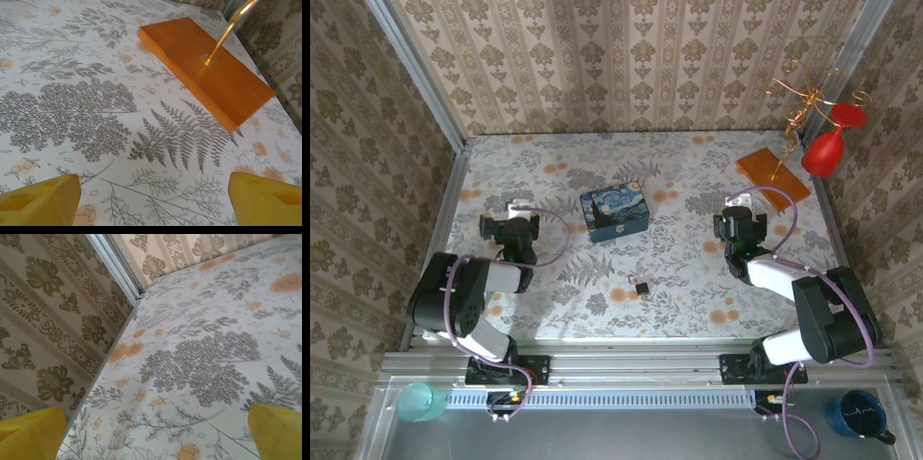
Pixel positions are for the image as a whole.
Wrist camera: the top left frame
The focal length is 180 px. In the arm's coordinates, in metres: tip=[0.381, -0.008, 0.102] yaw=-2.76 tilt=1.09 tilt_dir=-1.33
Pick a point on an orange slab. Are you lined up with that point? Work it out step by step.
Orange slab: at (207, 70)
Spot straight below the gripper: (129, 210)
Gap right in the picture ≈ 0.104 m
Gap up in the picture ≈ 0.188 m
Picture right, in the arm's axes = (cos(yaw), sin(yaw)) = (cos(-2.76), sin(-2.76)) = (-0.928, -0.372)
Picture up, in the arm's axes = (-sin(yaw), cos(yaw)) = (0.372, -0.928)
Move = gap right × picture right + gap up × picture up = 0.104 × (-0.928, -0.372) + 0.188 × (0.372, -0.928) = (-0.027, -0.213) m
Target = tip + move = (0.381, -0.008) + (-0.027, -0.213) = (0.354, -0.221) m
Distance to move = √((-0.027)² + (-0.213)²) = 0.215 m
Lined up (within 0.02 m)? 0.215 ≥ 0.02, so no
